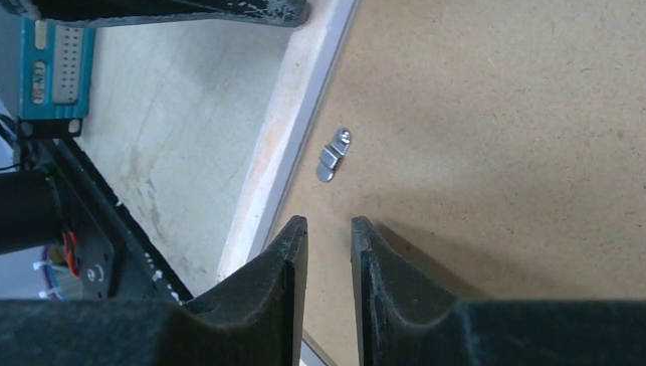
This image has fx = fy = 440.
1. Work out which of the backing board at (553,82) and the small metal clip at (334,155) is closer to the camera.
the backing board
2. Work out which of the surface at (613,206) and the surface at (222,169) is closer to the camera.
the surface at (613,206)
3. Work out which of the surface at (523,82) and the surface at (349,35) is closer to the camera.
the surface at (523,82)
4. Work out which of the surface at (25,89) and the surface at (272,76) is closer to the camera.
the surface at (272,76)
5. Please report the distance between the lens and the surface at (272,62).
19.0 cm
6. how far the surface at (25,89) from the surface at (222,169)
16.6 cm
